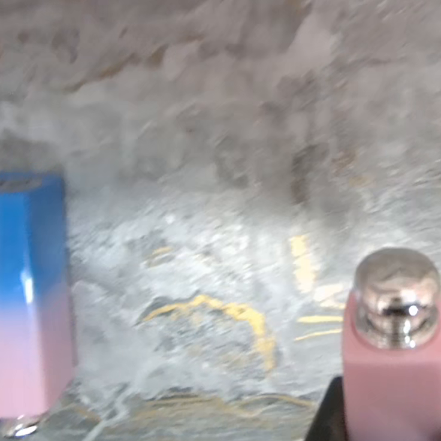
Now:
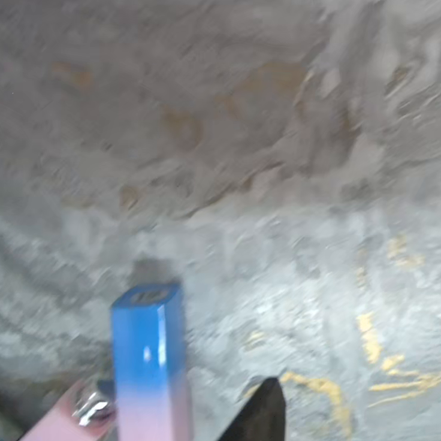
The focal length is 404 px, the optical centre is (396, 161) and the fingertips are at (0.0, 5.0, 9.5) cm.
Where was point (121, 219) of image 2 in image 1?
out of view
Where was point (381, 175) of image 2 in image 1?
[331, 71]
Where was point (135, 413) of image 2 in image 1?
out of view
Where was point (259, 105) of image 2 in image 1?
out of view
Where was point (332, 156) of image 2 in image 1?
[271, 37]
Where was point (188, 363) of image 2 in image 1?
[72, 275]
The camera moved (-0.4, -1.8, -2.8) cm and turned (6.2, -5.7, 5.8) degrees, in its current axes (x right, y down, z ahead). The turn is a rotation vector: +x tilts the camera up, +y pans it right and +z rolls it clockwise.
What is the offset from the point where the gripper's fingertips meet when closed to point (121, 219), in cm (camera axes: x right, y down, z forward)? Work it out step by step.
Match in image 1: out of view, so can't triangulate
Depth by eye ~ 15.8 cm
Right of the camera ~ -10.7 cm
Down from the camera ~ 2.1 cm
From the fingertips = (right, down, depth) - fingertips = (-10.7, 2.1, 15.8) - (0.0, 5.0, 9.5) = (-10.7, -2.9, 6.3) cm
Between the fingers? no
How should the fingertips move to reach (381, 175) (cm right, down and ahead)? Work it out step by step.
Match in image 1: (331, 71)
Lens distortion: small, but non-square pixels can throw off triangulation
Depth by eye ~ 17.2 cm
Right of the camera = (x - centre x) * depth / focal length = (381 - 396) * 17.2 / 404 = -0.6 cm
Down from the camera = (y - centre y) * depth / focal length = (175 - 161) * 17.2 / 404 = 0.6 cm
From the fingertips = (right, down, depth) - fingertips = (-0.6, 0.6, 17.2) - (0.0, 5.0, 9.5) = (-0.6, -4.4, 7.7) cm
Between the fingers? no
